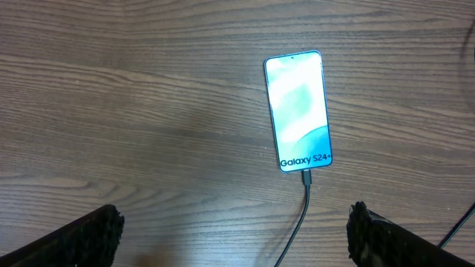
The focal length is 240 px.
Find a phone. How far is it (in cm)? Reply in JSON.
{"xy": [294, 70], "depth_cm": 31.9}
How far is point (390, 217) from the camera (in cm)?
35.5
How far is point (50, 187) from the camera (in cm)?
34.4
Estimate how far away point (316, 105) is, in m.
0.325
